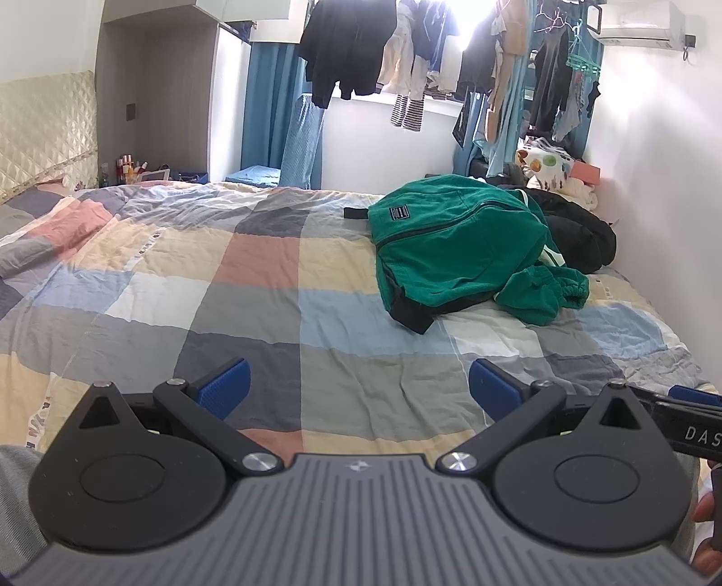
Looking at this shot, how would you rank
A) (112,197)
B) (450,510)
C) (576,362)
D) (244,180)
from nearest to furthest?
(450,510) < (576,362) < (112,197) < (244,180)

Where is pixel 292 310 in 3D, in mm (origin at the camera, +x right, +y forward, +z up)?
(-117, 550, -42)

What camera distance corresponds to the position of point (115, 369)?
1.161ft

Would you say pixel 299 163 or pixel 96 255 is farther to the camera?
pixel 299 163

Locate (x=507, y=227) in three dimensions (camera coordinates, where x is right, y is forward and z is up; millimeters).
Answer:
(306, 658, 121)

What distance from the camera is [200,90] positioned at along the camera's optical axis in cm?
128.2

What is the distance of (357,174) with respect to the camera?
7.945ft

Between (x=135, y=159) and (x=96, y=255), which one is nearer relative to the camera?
(x=96, y=255)

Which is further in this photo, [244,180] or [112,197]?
[244,180]

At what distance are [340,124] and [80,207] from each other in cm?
190.8

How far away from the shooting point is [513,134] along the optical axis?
155.2 cm

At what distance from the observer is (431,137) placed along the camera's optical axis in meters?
2.346

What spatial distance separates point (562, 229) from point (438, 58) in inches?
39.45

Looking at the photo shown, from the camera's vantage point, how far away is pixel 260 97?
6.451ft

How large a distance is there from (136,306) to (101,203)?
505 millimetres

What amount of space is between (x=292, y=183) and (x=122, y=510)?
181.2cm

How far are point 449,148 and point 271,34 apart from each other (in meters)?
1.572

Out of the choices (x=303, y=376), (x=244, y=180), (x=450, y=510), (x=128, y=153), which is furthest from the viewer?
(x=244, y=180)

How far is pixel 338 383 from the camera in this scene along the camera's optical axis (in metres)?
0.422

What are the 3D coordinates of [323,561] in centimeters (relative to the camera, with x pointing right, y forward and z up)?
(-0.6, 3.7, -4.1)

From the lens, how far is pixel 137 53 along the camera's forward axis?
1.053 m

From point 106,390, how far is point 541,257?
84.4 centimetres

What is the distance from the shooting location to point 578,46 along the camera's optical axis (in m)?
1.309
